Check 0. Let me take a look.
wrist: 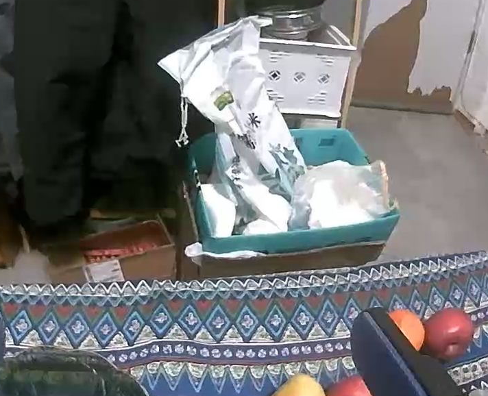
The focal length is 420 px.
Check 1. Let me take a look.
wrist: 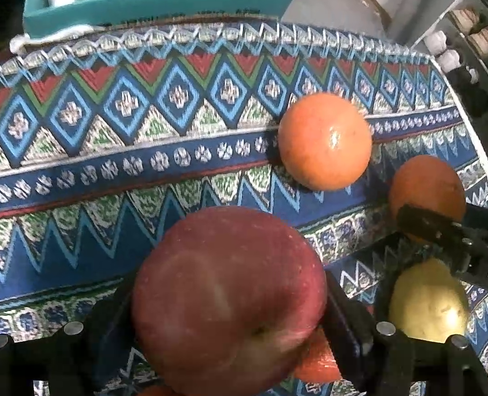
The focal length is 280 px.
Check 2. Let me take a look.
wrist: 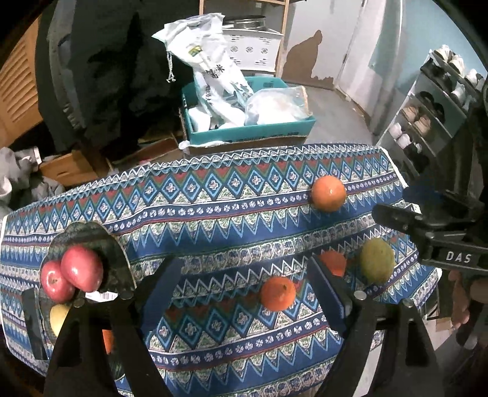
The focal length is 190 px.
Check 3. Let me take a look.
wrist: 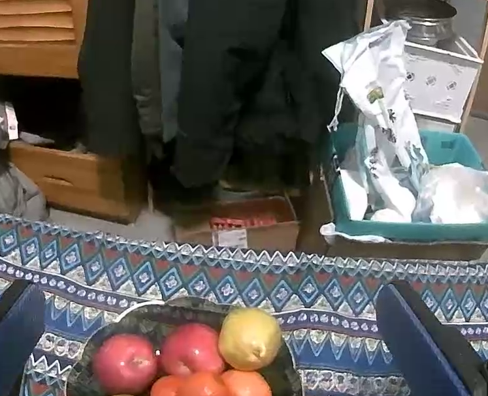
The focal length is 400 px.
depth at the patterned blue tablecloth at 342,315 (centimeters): 48
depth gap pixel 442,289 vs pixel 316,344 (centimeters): 7
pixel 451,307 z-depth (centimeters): 51
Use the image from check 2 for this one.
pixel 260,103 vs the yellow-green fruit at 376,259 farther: pixel 260,103
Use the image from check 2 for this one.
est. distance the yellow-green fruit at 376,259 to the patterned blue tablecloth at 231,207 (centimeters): 25
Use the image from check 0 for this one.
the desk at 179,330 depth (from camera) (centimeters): 47
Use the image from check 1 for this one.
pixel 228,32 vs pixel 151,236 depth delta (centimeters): 4
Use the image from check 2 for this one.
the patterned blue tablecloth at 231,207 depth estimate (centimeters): 30
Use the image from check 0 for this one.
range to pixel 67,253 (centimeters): 87
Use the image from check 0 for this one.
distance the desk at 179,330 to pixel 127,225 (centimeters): 51
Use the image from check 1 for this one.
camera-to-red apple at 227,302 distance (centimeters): 7
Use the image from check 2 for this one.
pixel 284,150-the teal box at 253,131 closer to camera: pixel 284,150
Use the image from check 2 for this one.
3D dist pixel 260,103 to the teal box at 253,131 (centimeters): 10
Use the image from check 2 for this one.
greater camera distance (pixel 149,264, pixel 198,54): pixel 198,54
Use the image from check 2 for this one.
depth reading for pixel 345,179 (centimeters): 36
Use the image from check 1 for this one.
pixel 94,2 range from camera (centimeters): 21
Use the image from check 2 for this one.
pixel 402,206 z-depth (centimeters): 33
